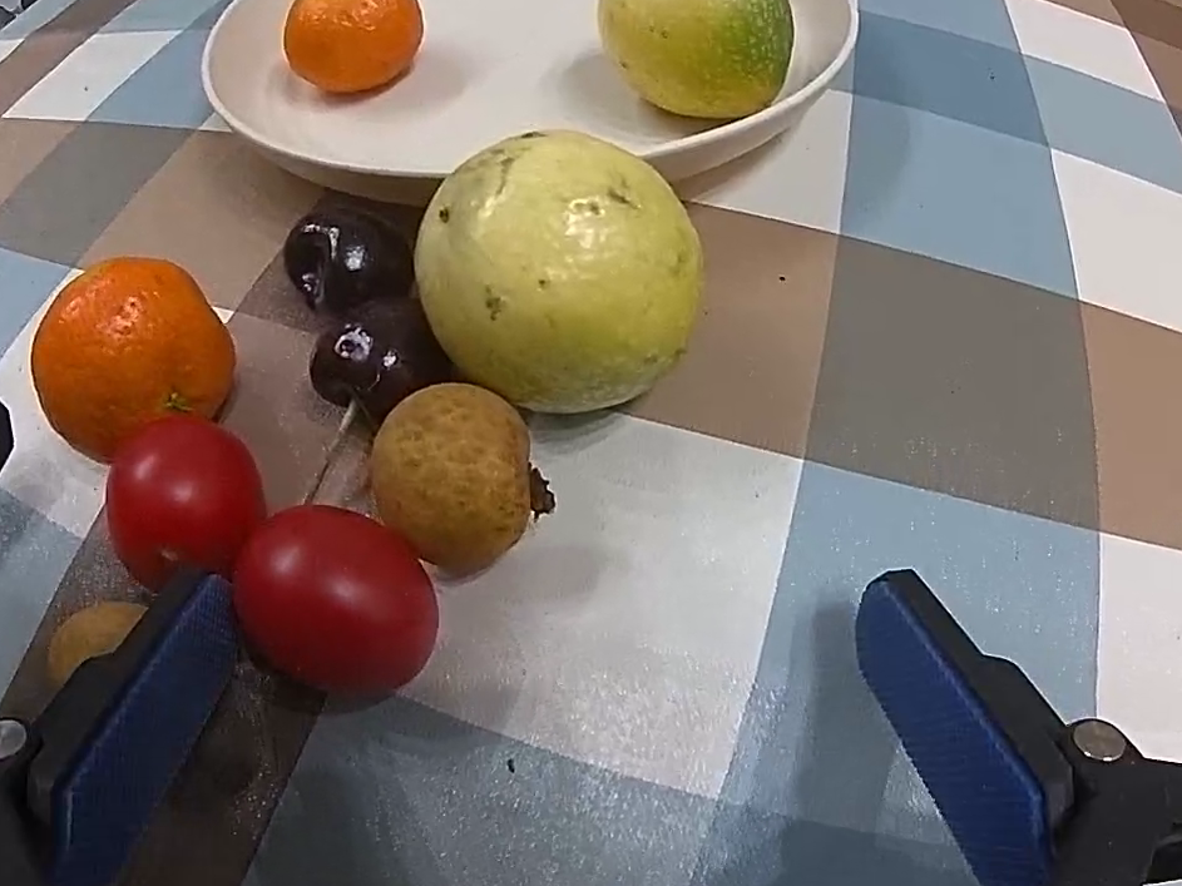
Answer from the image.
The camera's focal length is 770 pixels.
Which of the large pale green fruit near [555, 257] or the small red tomato near [332, 597] has the larger y coordinate if y increases downward in the image?
1. the small red tomato
2. the large pale green fruit
1
In the camera image, which way should you not move to go from the large pale green fruit near [555, 257] toward the small red tomato near [332, 597], left or right?
1. right
2. left
1
Wiping the photo from its right edge toward its left edge, which gets reached sooner, the small red tomato near [332, 597] or the large pale green fruit near [555, 257]?
1. the small red tomato
2. the large pale green fruit
2
